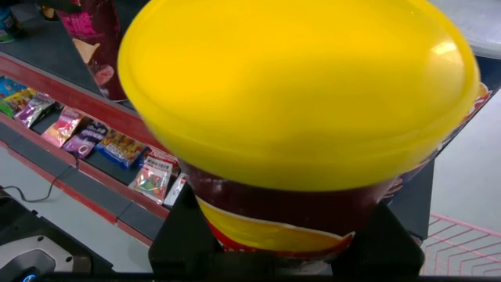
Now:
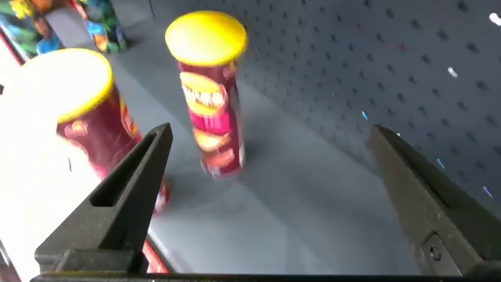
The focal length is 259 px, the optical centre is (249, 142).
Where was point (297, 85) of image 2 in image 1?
out of view
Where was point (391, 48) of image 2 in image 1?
out of view
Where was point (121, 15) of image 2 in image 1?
out of view
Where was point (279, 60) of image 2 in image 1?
out of view
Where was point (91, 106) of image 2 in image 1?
out of view
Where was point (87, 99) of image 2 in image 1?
out of view
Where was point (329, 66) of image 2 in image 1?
out of view
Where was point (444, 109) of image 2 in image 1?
out of view
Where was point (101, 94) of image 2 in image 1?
out of view
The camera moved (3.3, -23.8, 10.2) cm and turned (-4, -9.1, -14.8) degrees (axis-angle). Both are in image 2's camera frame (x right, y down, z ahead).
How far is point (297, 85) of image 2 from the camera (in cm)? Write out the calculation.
In image 1: out of view, so can't triangulate
Depth by eye ≈ 40.4 cm
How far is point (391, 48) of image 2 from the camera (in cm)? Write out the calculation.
In image 1: out of view, so can't triangulate
Depth by eye ≈ 27.0 cm
